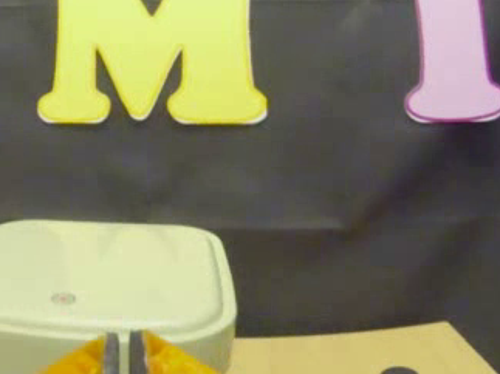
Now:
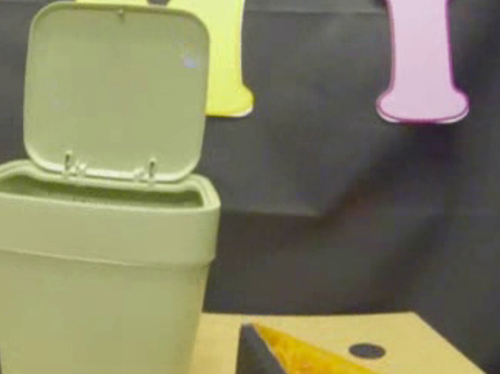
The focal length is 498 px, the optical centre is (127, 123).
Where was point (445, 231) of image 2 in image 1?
[480, 237]
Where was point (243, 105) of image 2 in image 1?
[256, 111]
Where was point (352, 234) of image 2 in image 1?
[382, 246]
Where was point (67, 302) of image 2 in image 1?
out of view
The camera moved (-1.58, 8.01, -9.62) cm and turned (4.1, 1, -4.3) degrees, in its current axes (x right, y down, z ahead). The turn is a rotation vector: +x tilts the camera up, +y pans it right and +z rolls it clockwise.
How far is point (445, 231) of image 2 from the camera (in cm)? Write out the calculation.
Match in image 1: (480, 237)
Lens distortion: too large to triangulate
Depth ≈ 70.7 cm
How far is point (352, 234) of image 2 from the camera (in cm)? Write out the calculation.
Match in image 1: (382, 246)
Lens distortion: too large to triangulate
Depth ≈ 75.3 cm
